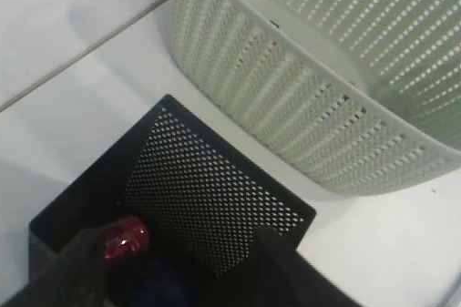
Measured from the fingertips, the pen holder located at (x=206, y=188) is 0.07 m away.
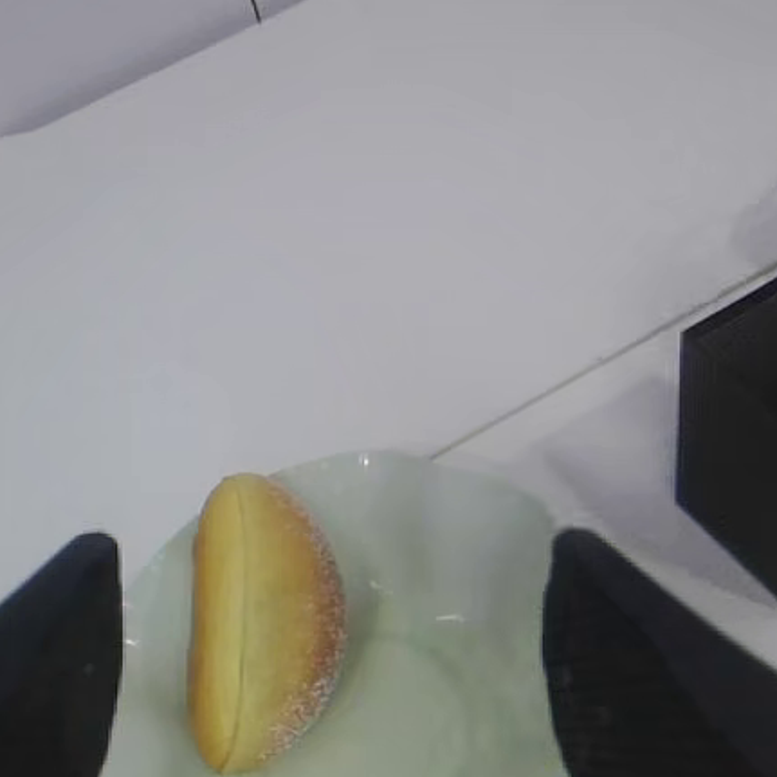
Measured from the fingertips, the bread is 0.24 m away.
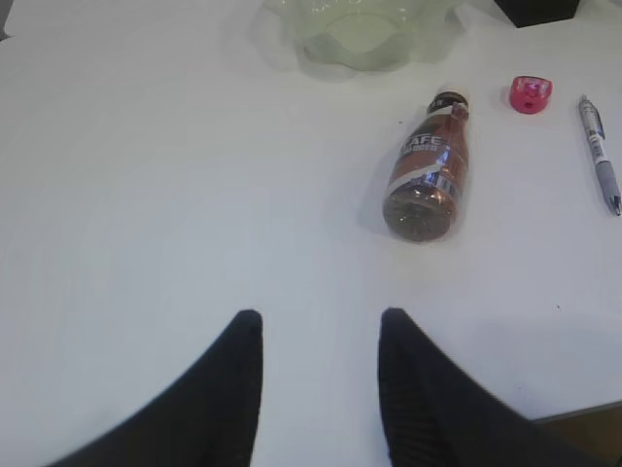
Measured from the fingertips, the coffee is 0.27 m away.
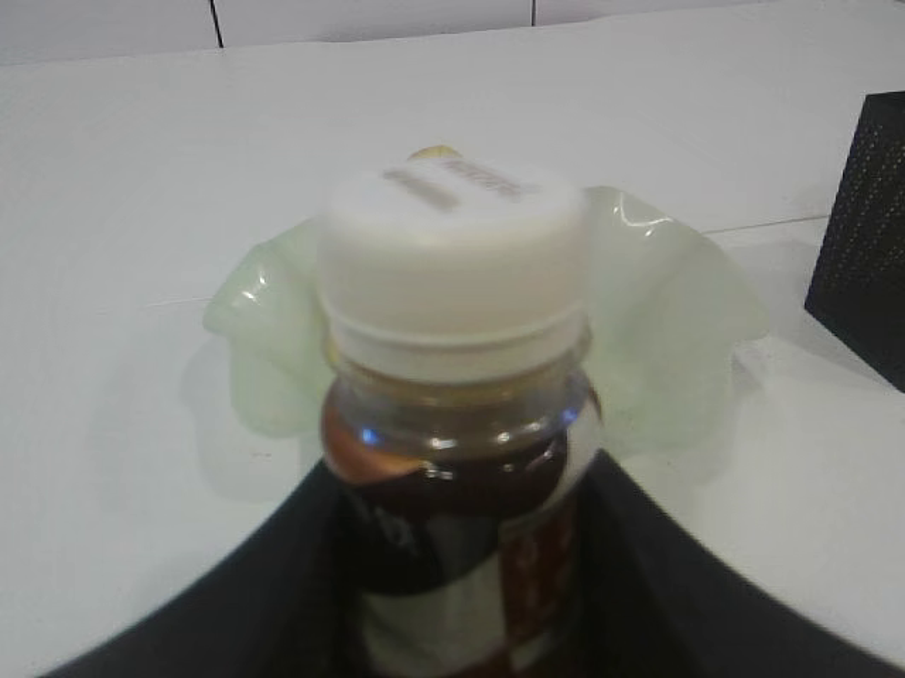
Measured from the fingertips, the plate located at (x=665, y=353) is 0.20 m away.
